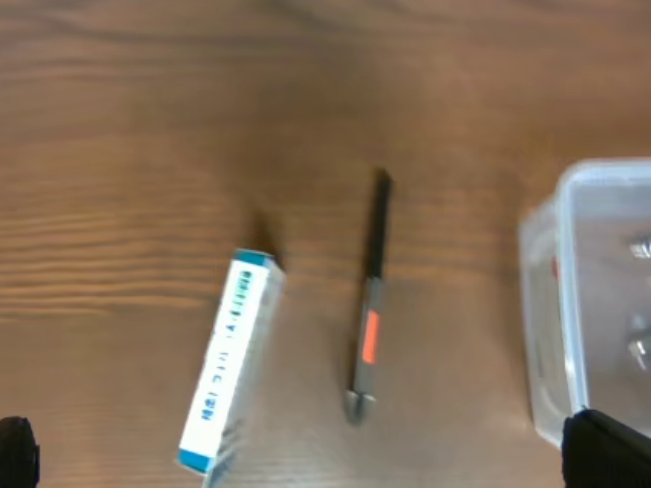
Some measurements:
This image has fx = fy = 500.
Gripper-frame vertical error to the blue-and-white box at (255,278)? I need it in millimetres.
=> 73 millimetres down.
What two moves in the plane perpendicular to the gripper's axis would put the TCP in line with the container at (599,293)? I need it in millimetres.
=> 218 millimetres right and 117 millimetres down.
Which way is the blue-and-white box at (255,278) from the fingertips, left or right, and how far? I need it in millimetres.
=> 36 millimetres left.
